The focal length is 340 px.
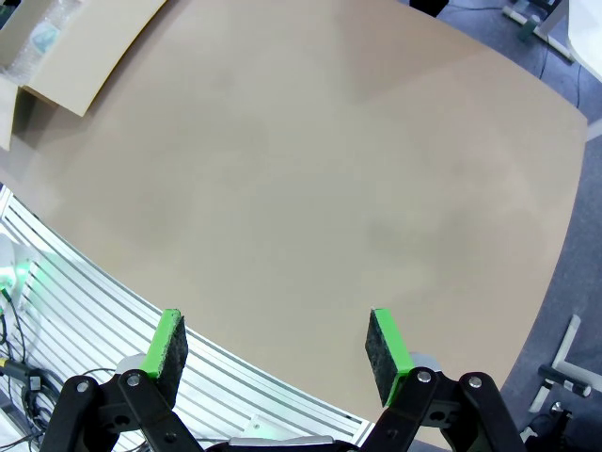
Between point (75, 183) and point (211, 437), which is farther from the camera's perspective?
point (211, 437)

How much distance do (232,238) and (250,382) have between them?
0.28 metres

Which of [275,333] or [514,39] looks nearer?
[275,333]

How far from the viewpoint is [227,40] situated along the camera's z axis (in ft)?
1.50

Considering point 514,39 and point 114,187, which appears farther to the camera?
point 514,39

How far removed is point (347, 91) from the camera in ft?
1.46

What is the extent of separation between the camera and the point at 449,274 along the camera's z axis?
41.4 centimetres

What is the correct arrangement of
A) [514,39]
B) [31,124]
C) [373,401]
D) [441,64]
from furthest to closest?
[514,39]
[31,124]
[441,64]
[373,401]

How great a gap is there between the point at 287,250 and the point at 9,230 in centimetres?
71.3

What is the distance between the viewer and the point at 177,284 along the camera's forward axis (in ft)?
1.43

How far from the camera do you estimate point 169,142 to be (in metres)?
0.45

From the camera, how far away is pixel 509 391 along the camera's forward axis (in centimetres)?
120.4

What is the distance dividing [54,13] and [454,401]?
0.94 metres

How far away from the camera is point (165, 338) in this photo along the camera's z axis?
115 millimetres

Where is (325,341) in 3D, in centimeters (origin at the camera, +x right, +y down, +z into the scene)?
(3.1, 13.8, 41.6)

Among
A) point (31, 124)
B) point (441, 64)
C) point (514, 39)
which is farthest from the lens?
point (514, 39)

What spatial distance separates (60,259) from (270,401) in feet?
1.70

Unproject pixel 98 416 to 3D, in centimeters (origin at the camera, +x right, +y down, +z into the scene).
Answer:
(-6.0, 5.5, 7.8)

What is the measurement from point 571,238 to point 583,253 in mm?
114

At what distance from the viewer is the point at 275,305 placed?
424mm

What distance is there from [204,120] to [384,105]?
0.25 meters

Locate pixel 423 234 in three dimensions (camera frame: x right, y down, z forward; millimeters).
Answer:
(158, 2, 421)

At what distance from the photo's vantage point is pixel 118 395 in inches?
3.31
